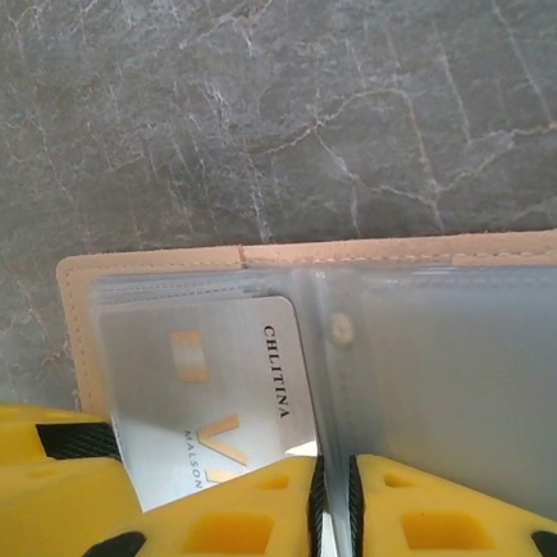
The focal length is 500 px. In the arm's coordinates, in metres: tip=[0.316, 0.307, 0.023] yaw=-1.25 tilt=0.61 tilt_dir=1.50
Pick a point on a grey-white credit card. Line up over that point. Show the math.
Grey-white credit card: at (208, 386)
Spot straight below the gripper: (338, 477)
Gap right in the picture ~ -0.028 m
Gap up in the picture ~ 0.014 m
Picture right, in the arm's axes = (cos(yaw), sin(yaw)) = (cos(-1.25), sin(-1.25)) = (0.315, -0.949)
Picture up, in the arm's axes = (-sin(yaw), cos(yaw)) = (0.949, 0.315)
Move = gap right * picture right + gap up * picture up = -0.028 * (0.315, -0.949) + 0.014 * (0.949, 0.315) = (0.004, 0.031) m
New position = tip + move = (0.316, 0.307) + (0.004, 0.031) = (0.320, 0.338) m
Length of the move = sqrt(0.004**2 + 0.031**2) = 0.031 m
Lined up before the move (within 0.02 m)? 0.031 >= 0.02, so no
